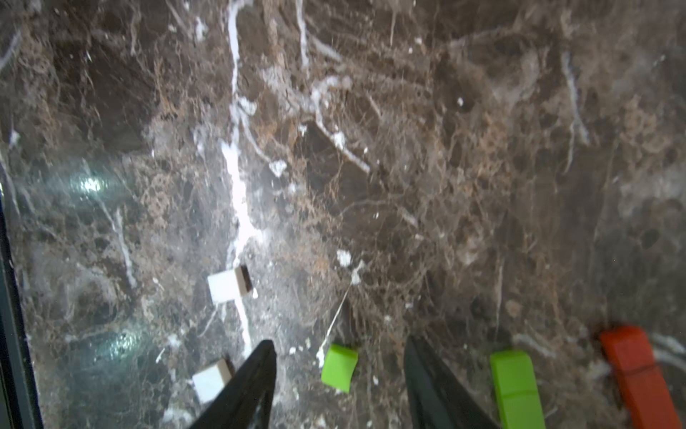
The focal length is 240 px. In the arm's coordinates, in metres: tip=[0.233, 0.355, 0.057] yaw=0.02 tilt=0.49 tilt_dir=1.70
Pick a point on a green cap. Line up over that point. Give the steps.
Green cap: pixel (339, 366)
Going straight down, the gripper lands at: (348, 308)
Gap right in the picture ≈ -0.005 m
Gap up in the picture ≈ -0.029 m
Picture right, in the arm's axes = (cos(yaw), sin(yaw)) = (cos(0.02), sin(0.02)) = (1.000, 0.020)
Picture up, in the arm's axes = (-sin(yaw), cos(yaw)) = (-0.020, 1.000)
Move = gap right · picture right + gap up · picture up = -0.005 · (1.000, 0.020) + (-0.029) · (-0.020, 1.000) = (-0.004, -0.029) m
Target = tip + move = (0.233, 0.355) + (-0.004, -0.029) = (0.229, 0.326) m
Distance to move = √((-0.004)² + (-0.029)²) = 0.029 m
Already lined up (within 0.02 m)? 0.029 ≥ 0.02, so no
